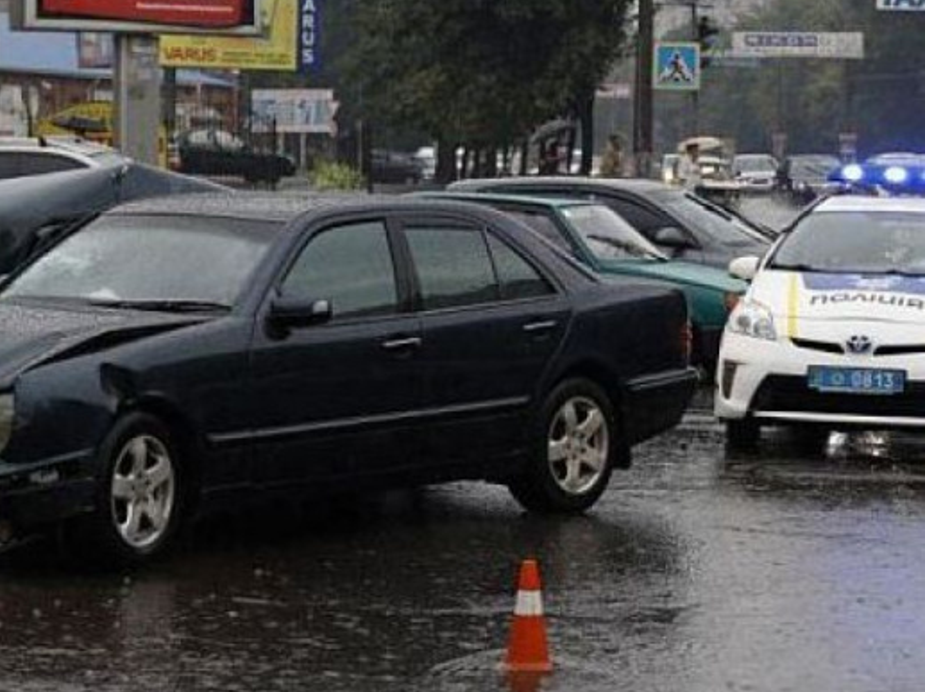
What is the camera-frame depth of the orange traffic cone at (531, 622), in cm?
717.6
